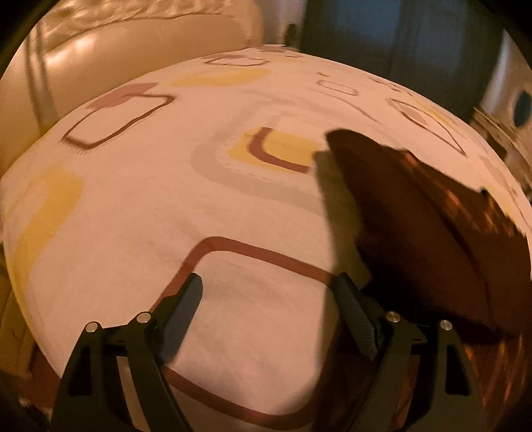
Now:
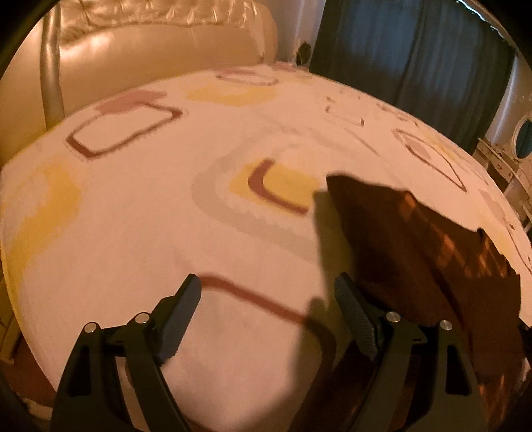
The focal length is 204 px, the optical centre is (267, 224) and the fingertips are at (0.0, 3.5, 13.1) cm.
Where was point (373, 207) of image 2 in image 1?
[375, 163]
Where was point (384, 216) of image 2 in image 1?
[386, 168]
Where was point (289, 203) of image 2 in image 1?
[291, 164]
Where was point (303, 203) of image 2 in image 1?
[304, 164]
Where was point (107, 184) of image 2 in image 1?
[107, 169]
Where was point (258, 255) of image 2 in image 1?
[264, 213]
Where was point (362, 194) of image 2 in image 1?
[363, 150]
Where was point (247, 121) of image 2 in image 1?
[240, 97]
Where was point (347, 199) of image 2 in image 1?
[348, 154]
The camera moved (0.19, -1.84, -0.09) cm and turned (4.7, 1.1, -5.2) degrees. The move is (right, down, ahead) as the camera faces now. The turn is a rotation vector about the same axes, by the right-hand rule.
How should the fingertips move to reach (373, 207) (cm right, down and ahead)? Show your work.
Same point in image 1: (375, 163)
Lens distortion: too large to triangulate
Depth: about 16.1 cm
Right of the camera: about 9.2 cm
Down from the camera: about -1.4 cm
Offset = (right, down, depth) - fingertips = (9.2, -1.4, 16.1) - (0.0, 3.5, 13.1) = (9.2, -4.9, 3.0) cm
Would the fingertips close on that exact spot? no
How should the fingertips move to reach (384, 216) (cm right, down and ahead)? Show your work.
Same point in image 1: (386, 168)
Lens distortion: too large to triangulate
Depth: about 15.8 cm
Right of the camera: about 10.2 cm
Down from the camera: about -0.7 cm
Offset = (right, down, depth) - fingertips = (10.2, -0.7, 15.8) - (0.0, 3.5, 13.1) = (10.2, -4.2, 2.7) cm
Would the fingertips close on that exact spot? no
